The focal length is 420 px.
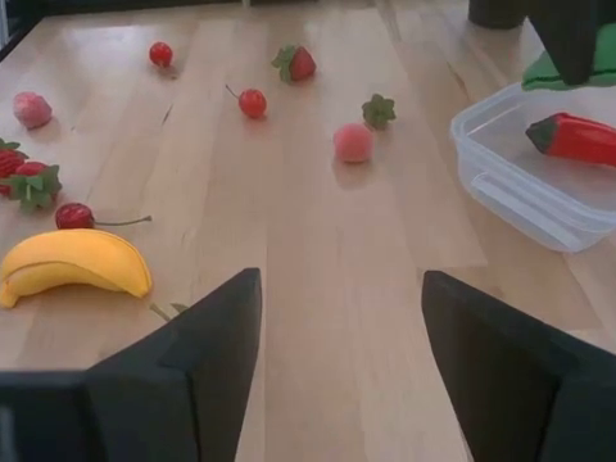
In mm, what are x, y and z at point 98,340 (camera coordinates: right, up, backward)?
(-121, -63, -236)

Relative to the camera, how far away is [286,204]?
1.003 ft

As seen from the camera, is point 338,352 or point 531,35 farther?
point 531,35

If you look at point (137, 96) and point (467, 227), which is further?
point (137, 96)

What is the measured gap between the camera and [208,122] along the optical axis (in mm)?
385

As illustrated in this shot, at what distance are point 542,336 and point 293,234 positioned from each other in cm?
22.1

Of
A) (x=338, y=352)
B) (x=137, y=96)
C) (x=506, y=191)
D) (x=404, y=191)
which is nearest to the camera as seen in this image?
(x=338, y=352)

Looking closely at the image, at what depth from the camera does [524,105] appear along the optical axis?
0.323 m

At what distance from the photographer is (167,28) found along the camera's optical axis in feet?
1.772

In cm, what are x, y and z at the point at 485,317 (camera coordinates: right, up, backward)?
(3.3, -1.6, -7.8)

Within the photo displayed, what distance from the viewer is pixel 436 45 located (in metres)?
0.472

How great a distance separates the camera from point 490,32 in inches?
19.24

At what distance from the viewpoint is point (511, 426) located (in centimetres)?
7.0

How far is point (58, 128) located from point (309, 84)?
0.249m

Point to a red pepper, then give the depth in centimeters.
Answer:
(588, 141), 30.5 centimeters

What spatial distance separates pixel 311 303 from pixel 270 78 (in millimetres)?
281

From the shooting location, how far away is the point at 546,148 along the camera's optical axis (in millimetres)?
319
